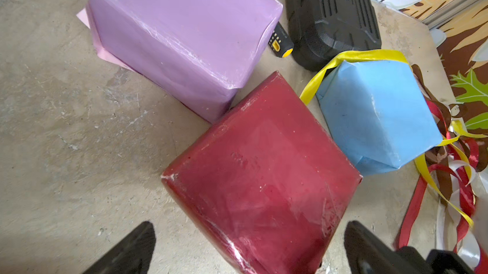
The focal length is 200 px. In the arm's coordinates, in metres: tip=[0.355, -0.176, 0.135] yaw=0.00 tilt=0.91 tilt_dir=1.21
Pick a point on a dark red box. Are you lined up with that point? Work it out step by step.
Dark red box: pixel (262, 176)
Spot straight below the gripper: (224, 224)
Gap right in the image ≈ 0.029 m
Gap up in the image ≈ 0.031 m
Image right, in the arm's axes = (cos(yaw), sin(yaw)) = (cos(0.00), sin(0.00)) = (1.000, 0.000)
Image up, in the arm's axes = (-sin(yaw), cos(yaw)) = (0.000, 1.000)
Move = gap right × image right + gap up × image up = 0.029 × (1.000, 0.000) + 0.031 × (0.000, 1.000) = (0.029, 0.031) m
Target = tip + move = (0.355, -0.176) + (0.029, 0.031) = (0.384, -0.145) m
Length of the move = √(0.029² + 0.031²) = 0.042 m
Lined up (within 0.02 m)? 0.042 ≥ 0.02, so no
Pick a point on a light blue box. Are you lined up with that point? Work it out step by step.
Light blue box: pixel (374, 113)
Spot straight below the gripper: (224, 224)
Gap right in the image ≈ 0.176 m
Gap up in the image ≈ 0.105 m
Image right, in the arm's axes = (cos(yaw), sin(yaw)) = (cos(0.00), sin(0.00)) = (1.000, 0.000)
Image up, in the arm's axes = (-sin(yaw), cos(yaw)) = (0.000, 1.000)
Move = gap right × image right + gap up × image up = 0.176 × (1.000, 0.000) + 0.105 × (0.000, 1.000) = (0.176, 0.105) m
Target = tip + move = (0.355, -0.176) + (0.176, 0.105) = (0.531, -0.071) m
Length of the move = √(0.176² + 0.105²) = 0.205 m
Lined up (within 0.02 m)? 0.205 ≥ 0.02, so no
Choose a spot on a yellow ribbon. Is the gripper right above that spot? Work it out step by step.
Yellow ribbon: pixel (368, 55)
Spot straight below the gripper: (224, 224)
Gap right in the image ≈ 0.194 m
Gap up in the image ≈ 0.191 m
Image right, in the arm's axes = (cos(yaw), sin(yaw)) = (cos(0.00), sin(0.00)) = (1.000, 0.000)
Image up, in the arm's axes = (-sin(yaw), cos(yaw)) = (0.000, 1.000)
Move = gap right × image right + gap up × image up = 0.194 × (1.000, 0.000) + 0.191 × (0.000, 1.000) = (0.194, 0.191) m
Target = tip + move = (0.355, -0.176) + (0.194, 0.191) = (0.549, 0.015) m
Length of the move = √(0.194² + 0.191²) = 0.272 m
Lined up (within 0.02 m)? 0.272 ≥ 0.02, so no
